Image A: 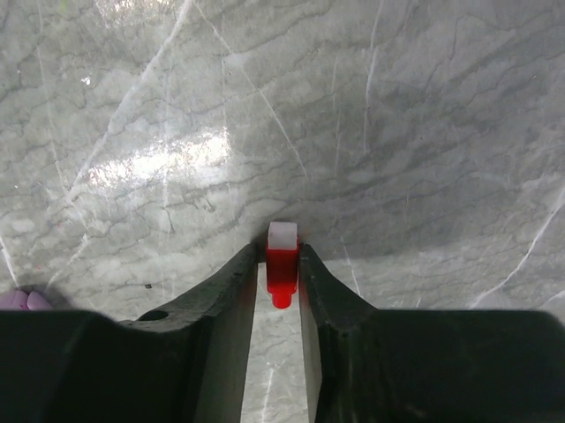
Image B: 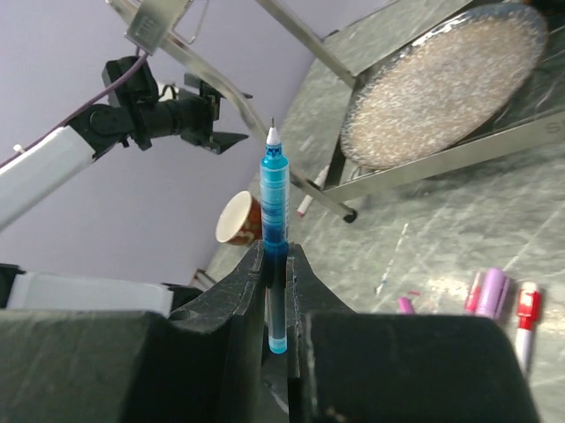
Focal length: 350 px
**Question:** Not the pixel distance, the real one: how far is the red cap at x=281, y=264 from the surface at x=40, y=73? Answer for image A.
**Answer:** roughly 0.108m

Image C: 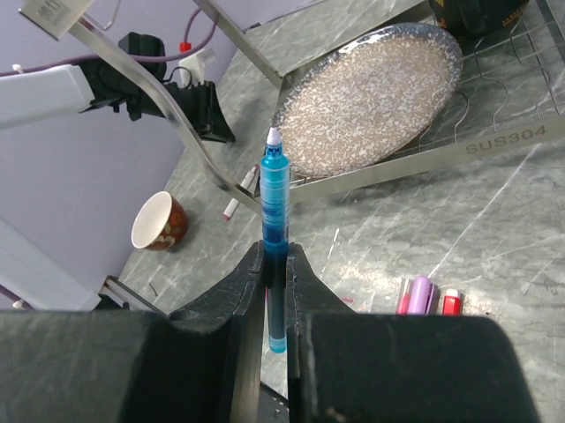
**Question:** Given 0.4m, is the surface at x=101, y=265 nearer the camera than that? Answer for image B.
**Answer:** no

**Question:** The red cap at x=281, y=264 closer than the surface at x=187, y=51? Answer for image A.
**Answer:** no

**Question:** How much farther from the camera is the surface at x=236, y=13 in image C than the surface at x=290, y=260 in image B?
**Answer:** 0.784m

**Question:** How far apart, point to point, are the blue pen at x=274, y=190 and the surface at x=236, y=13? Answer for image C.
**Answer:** roughly 0.953m

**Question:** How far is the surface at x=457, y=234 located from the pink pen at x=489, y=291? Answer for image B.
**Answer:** roughly 0.086m

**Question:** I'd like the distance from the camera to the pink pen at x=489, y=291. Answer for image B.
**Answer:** roughly 0.311m

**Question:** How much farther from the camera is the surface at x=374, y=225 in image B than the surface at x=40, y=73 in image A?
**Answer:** 0.372m

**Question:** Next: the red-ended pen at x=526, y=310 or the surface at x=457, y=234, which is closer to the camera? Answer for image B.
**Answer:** the red-ended pen at x=526, y=310

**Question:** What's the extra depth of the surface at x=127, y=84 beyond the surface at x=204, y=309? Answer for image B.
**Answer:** roughly 0.424m

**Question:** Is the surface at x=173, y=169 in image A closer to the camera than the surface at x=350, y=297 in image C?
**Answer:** yes

